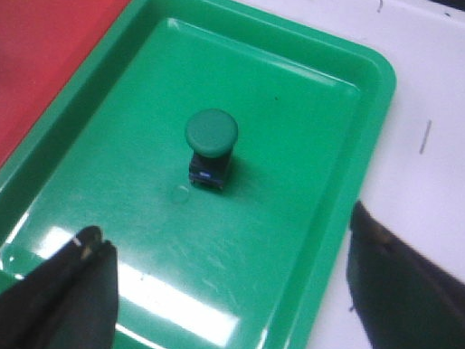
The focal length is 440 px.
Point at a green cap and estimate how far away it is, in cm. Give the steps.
Location: (212, 129)
Endpoints: (185, 133), (237, 133)
Span in the image = 237 - 185 = 52 px
True span ≈ 3.6 cm
Depth = focal length × true span / span in the image = 440 × 3.6 / 52 = 30.5 cm
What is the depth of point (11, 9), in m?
0.46
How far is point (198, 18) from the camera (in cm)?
44.2
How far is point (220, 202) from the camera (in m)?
0.36
